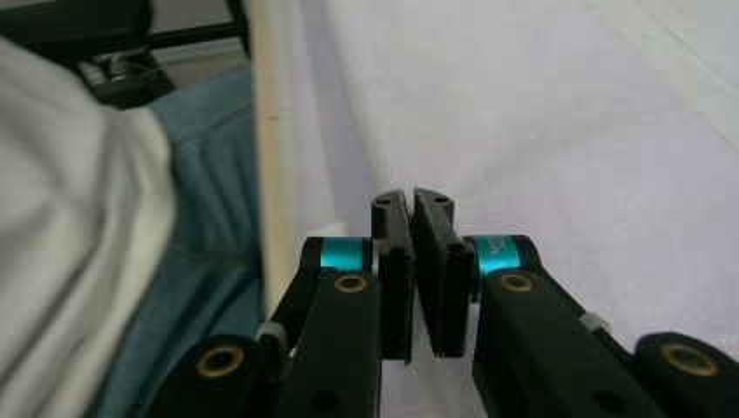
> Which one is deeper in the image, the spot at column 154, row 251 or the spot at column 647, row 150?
When the spot at column 647, row 150 and the spot at column 154, row 251 are compared by camera distance, the farther is the spot at column 154, row 251.
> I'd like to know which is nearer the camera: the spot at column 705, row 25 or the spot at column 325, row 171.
Of the spot at column 705, row 25 and the spot at column 325, row 171, the camera is closer to the spot at column 325, row 171.
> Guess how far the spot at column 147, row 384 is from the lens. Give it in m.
The spot at column 147, row 384 is at a depth of 0.236m.
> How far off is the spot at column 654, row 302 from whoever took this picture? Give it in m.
The spot at column 654, row 302 has a depth from the camera of 0.158m.
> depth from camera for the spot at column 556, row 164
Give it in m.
The spot at column 556, row 164 is at a depth of 0.199m.
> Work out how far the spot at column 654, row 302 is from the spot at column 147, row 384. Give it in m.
A string stretched from the spot at column 654, row 302 to the spot at column 147, row 384 would measure 0.280m.
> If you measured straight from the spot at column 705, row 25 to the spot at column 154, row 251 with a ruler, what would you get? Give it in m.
The real-world distance between the spot at column 705, row 25 and the spot at column 154, row 251 is approximately 0.407m.
